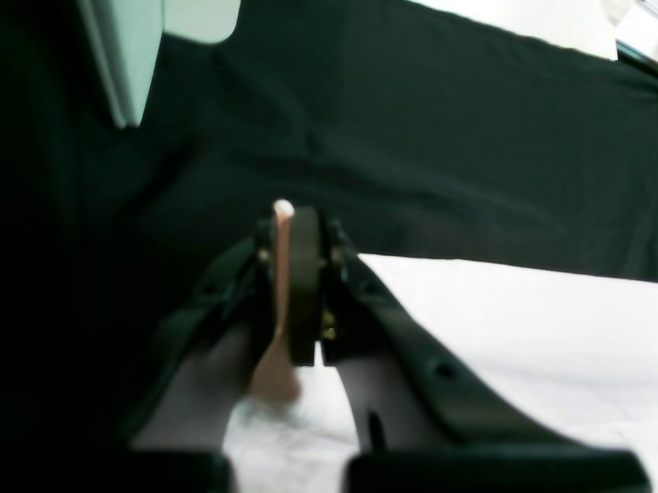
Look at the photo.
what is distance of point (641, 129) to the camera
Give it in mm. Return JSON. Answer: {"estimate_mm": 477}
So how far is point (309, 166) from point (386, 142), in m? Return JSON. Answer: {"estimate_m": 0.08}
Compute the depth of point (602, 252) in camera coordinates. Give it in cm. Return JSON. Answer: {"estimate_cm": 38}
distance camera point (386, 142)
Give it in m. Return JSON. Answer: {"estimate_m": 0.34}
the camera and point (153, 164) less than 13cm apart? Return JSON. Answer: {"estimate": false}
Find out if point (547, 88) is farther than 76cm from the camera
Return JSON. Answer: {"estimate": false}
